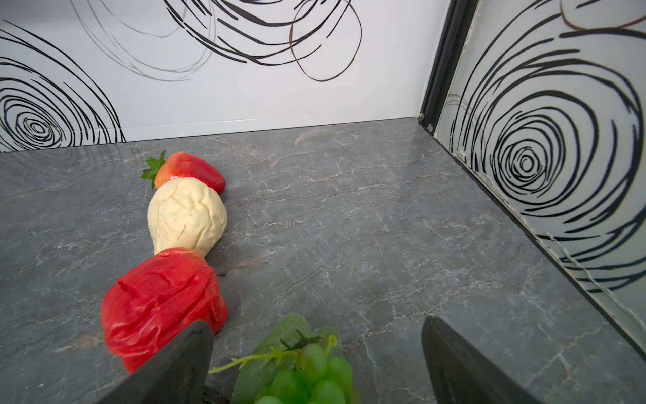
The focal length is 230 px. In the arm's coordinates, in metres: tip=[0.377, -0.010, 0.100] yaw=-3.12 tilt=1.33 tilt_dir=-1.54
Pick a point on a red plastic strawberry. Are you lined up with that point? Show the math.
Red plastic strawberry: at (182, 166)
Going straight down, the gripper lands at: (316, 365)
Offset right in the image ≈ -0.157 m
Offset up in the image ≈ 0.194 m
Image right, in the arm's axes = (cos(yaw), sin(yaw)) = (cos(-3.12), sin(-3.12)) = (-1.000, -0.022)
Image up, in the arm's axes = (-sin(yaw), cos(yaw)) = (0.022, -1.000)
Move = offset right · image right + offset up · image up = -0.157 · (-1.000, -0.022) + 0.194 · (0.022, -1.000) = (0.161, -0.191) m
Target = tip + move = (0.377, -0.010) + (0.161, -0.191) = (0.538, -0.201) m
Length of the move = √(0.161² + (-0.191)²) = 0.250 m
Lined up (within 0.02 m)? 0.250 ≥ 0.02, so no
